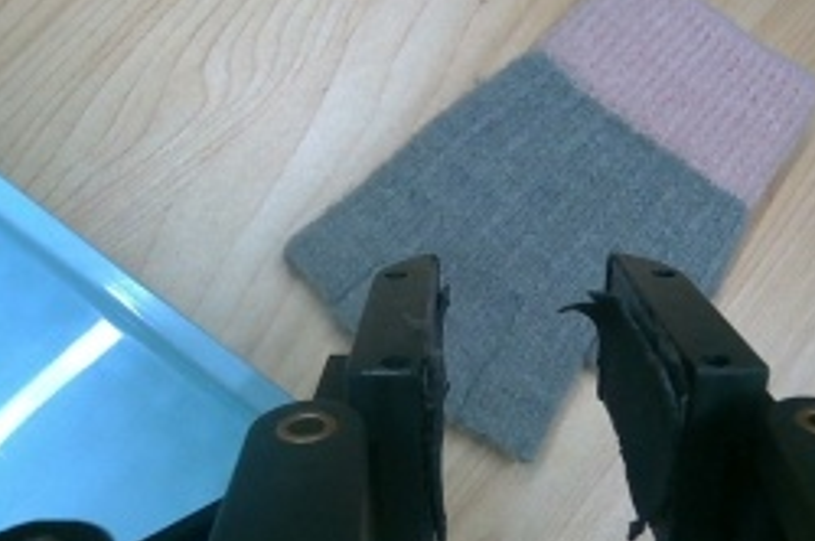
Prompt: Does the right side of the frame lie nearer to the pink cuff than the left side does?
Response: Yes

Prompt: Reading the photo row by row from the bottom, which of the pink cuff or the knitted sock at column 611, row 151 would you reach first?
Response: The knitted sock

